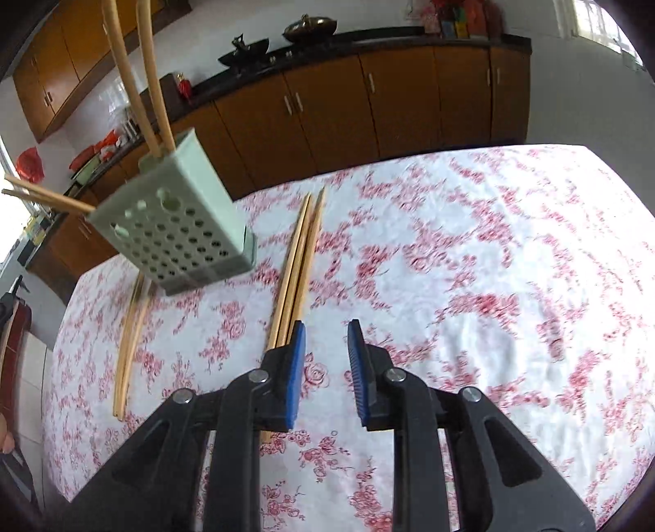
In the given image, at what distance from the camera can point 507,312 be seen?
15.6 cm

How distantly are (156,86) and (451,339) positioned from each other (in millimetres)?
253

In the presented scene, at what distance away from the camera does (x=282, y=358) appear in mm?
92

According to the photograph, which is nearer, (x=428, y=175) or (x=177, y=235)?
(x=177, y=235)

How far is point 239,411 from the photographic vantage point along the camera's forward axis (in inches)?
2.38

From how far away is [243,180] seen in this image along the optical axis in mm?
1377

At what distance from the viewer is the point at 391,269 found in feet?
0.691

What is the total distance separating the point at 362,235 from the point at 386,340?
0.363 feet

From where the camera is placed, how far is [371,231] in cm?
24.5

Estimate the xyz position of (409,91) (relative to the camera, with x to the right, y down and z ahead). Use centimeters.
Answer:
(43.6, -93.1, 104.0)

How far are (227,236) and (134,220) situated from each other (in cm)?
9.3

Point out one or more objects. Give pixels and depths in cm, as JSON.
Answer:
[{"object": "pale green perforated utensil holder", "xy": [176, 233], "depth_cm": 19.9}, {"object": "floral tablecloth", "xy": [471, 254], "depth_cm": 19.8}]

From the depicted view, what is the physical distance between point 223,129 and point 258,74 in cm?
35.5

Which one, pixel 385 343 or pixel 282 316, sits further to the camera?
pixel 282 316

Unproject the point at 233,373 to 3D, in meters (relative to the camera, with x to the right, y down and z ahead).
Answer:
(-0.077, 0.087, 0.183)

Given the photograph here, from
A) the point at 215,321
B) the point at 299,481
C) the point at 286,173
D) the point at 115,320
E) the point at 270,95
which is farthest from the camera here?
the point at 286,173

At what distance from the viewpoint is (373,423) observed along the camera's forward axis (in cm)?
6.6

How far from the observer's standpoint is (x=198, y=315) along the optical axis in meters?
0.231
